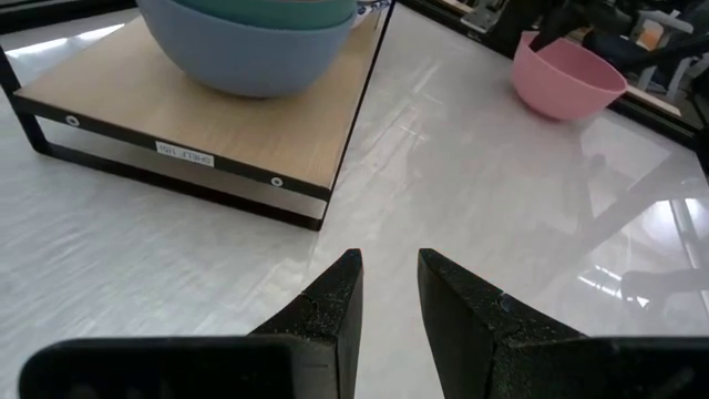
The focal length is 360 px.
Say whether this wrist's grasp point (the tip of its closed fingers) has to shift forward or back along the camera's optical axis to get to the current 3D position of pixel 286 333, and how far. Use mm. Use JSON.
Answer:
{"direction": "back", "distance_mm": 51}

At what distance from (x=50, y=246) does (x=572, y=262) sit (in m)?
0.407

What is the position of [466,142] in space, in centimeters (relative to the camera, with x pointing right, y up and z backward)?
(12.8, 7.2, -42.1)

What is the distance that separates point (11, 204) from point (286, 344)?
278 millimetres

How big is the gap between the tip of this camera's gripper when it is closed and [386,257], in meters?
0.170

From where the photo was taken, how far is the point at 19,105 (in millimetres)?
222

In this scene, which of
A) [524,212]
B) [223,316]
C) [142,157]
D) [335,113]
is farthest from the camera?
[524,212]

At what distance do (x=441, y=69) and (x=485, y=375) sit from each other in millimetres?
539

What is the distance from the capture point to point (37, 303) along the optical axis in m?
0.190

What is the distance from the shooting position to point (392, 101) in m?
0.435

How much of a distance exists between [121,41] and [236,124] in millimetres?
139

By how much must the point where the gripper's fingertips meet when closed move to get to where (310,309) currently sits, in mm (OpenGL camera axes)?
(-19, -1, 42)

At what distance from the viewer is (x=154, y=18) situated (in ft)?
0.709

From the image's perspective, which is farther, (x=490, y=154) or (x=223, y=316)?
(x=490, y=154)

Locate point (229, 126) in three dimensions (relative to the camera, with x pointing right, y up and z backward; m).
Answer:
(-0.091, 0.055, -0.255)

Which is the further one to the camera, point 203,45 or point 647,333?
point 647,333

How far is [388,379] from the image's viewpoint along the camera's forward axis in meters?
0.217

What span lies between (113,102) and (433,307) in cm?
25.9

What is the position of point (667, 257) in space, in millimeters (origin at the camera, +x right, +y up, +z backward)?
(339, -59, -388)

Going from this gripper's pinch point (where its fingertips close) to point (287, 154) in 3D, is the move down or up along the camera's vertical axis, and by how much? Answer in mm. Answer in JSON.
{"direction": "up", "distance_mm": 54}

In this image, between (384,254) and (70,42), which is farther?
(70,42)

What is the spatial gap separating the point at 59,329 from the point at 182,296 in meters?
0.059

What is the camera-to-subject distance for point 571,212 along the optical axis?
0.391 meters

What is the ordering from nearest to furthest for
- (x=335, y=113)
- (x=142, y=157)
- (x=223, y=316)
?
1. (x=223, y=316)
2. (x=142, y=157)
3. (x=335, y=113)

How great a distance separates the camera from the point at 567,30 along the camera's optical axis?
0.457 meters

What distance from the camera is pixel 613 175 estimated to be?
0.474 m

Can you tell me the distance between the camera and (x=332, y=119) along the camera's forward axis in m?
0.296
